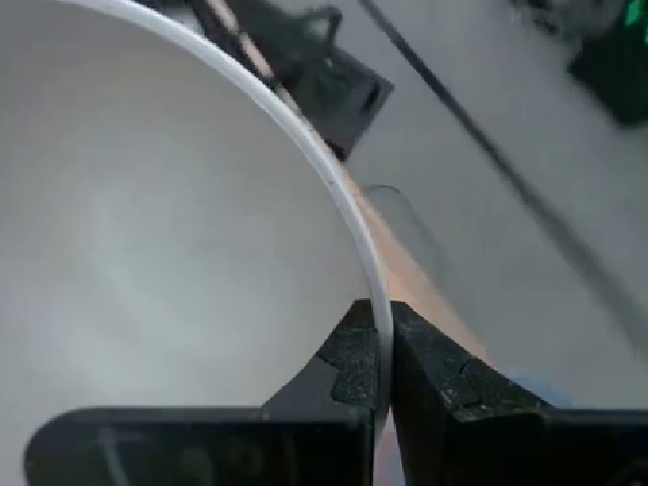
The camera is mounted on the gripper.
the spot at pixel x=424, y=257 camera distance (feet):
5.0
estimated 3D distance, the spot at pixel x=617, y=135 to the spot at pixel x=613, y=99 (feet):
0.6
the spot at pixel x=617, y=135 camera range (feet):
7.2
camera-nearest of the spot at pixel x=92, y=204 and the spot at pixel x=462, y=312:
spot at pixel x=92, y=204
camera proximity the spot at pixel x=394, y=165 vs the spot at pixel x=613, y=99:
spot at pixel x=394, y=165
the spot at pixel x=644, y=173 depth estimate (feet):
7.0
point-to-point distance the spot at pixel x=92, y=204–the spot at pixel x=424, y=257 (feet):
4.8
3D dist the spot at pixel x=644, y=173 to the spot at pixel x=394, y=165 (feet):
4.7
